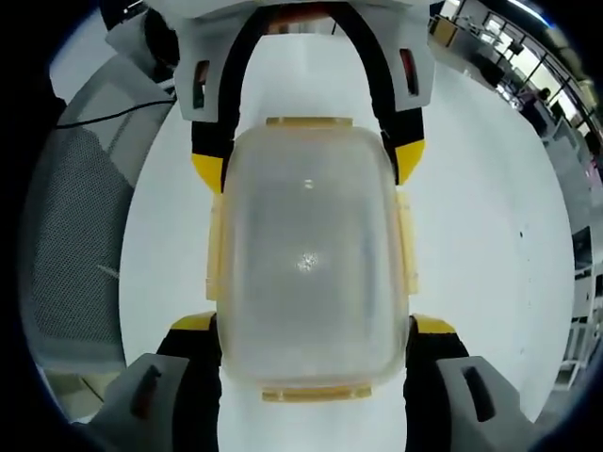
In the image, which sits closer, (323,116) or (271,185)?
(271,185)

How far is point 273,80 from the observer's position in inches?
9.38

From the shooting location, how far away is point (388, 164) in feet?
0.409

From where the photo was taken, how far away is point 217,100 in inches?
2.73

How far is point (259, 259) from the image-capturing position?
110mm

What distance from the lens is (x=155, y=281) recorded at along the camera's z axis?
0.161 metres

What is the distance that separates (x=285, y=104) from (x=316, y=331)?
0.829ft

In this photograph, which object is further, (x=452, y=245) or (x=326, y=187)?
(x=452, y=245)

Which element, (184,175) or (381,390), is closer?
(381,390)

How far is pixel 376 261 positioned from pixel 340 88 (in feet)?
0.835

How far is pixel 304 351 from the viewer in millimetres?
101

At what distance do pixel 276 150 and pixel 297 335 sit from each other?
116 millimetres

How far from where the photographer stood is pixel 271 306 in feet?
0.344

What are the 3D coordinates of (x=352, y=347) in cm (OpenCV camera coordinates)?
(2.6, 7.0, 10.2)

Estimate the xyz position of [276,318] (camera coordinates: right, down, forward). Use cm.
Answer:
(-1.8, 5.0, 10.4)

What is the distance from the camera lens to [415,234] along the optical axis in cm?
18.0

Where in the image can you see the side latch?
(407, 241)

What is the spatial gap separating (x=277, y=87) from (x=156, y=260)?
0.897 feet
